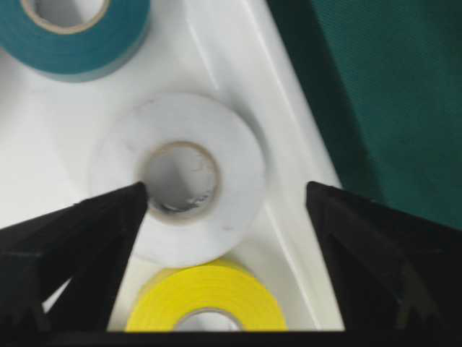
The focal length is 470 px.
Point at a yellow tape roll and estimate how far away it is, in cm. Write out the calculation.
Pixel: (219, 285)
Edges: (140, 296), (271, 295)
Apparent size = √((271 - 140)² + (296 - 295)²) = 131 px
Real size ≈ 5.9 cm
Distance = focal length × real size / apparent size = 470 × 5.9 / 131 = 21.2 cm
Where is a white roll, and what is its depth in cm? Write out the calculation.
Pixel: (182, 144)
Edges: (134, 109), (232, 246)
Apparent size = √((232 - 134)² + (246 - 109)²) = 168 px
Real size ≈ 7.5 cm
Distance = focal length × real size / apparent size = 470 × 7.5 / 168 = 21.0 cm
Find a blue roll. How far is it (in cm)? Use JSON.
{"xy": [69, 54], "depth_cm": 20.0}
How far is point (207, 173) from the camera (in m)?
0.212
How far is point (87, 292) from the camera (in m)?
0.123
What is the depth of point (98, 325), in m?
0.119
